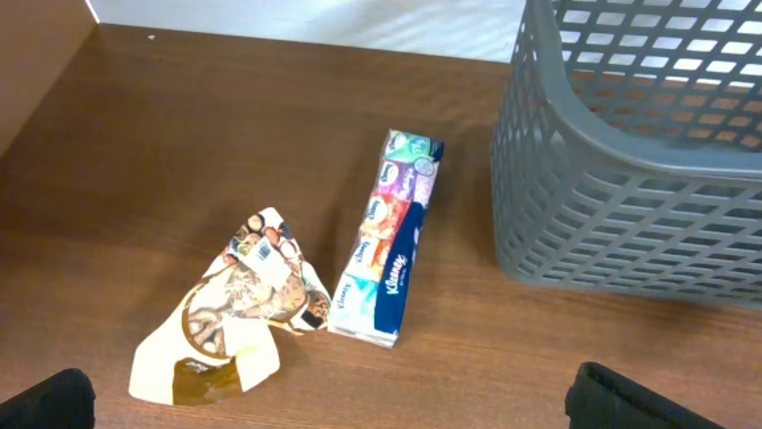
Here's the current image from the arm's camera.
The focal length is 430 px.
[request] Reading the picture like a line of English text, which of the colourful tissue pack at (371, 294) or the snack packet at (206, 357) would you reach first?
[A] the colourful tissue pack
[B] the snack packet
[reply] [B] the snack packet
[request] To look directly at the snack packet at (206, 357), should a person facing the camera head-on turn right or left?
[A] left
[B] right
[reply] [B] right
